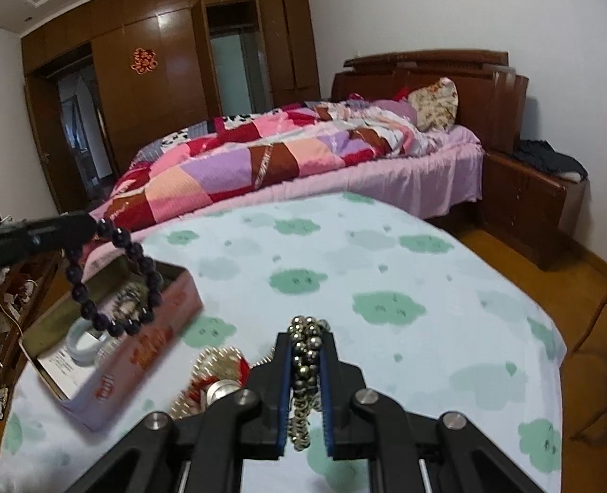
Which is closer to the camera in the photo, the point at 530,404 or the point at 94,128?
the point at 530,404

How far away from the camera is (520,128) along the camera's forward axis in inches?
44.69

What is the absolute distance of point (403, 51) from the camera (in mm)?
1865

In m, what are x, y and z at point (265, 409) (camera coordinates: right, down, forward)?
(-0.011, 0.045, 0.071)

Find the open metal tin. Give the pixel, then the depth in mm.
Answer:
(147,354), 231 mm

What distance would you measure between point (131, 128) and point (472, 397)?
11.530ft

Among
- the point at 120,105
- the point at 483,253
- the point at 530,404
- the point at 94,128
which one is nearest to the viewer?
the point at 530,404

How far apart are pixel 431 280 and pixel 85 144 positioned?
5094mm

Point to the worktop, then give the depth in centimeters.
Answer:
[357,267], 32.1 centimeters

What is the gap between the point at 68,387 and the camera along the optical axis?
0.639 ft

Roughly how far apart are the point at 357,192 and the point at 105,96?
10.031 ft

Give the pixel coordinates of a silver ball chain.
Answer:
(305, 371)

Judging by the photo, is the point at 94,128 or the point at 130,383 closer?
the point at 130,383

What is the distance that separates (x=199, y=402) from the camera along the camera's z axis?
0.188 metres

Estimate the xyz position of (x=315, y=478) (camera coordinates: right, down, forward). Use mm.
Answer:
(8, 146, 139)

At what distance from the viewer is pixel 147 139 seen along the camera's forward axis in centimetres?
277.0

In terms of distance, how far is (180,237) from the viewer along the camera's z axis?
442 mm

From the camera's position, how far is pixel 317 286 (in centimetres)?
30.6

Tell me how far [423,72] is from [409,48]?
1.410 ft

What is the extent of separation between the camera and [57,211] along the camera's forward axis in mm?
2412
